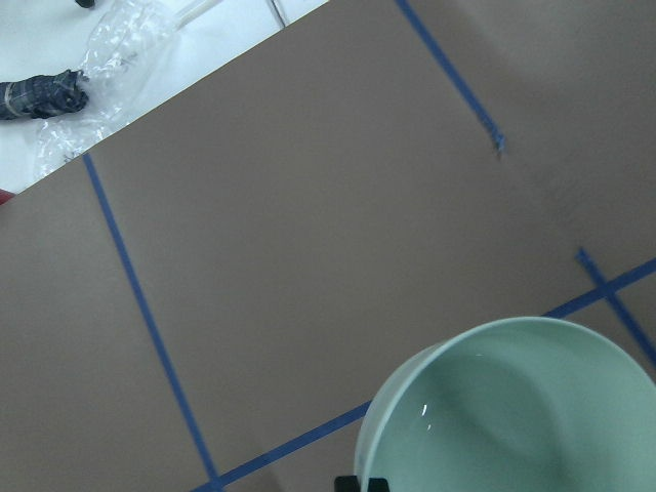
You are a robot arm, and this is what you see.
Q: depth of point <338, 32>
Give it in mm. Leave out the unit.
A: 509
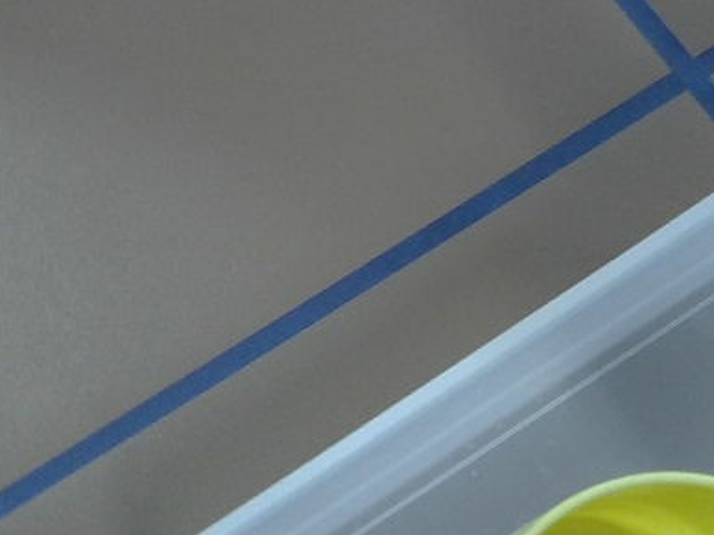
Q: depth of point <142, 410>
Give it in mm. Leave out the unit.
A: 357
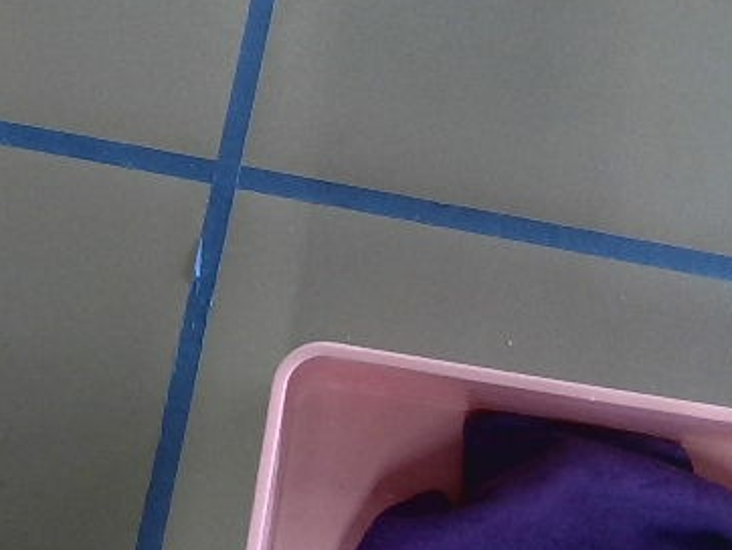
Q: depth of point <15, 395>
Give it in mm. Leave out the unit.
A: 372
